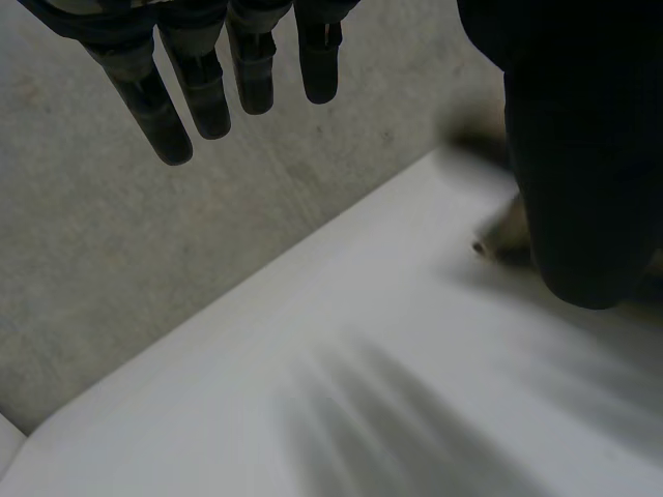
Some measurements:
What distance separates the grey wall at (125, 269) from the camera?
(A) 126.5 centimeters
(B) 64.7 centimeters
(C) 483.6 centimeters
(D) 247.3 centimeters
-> B
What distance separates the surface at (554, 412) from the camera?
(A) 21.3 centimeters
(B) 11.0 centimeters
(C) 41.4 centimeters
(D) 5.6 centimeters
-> A
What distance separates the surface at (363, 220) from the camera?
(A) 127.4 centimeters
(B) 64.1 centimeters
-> B
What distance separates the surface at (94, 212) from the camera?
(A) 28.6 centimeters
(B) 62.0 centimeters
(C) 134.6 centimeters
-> B
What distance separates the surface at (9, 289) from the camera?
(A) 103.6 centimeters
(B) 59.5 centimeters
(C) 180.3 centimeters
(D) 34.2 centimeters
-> B
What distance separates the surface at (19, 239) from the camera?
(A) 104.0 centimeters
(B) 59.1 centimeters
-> B
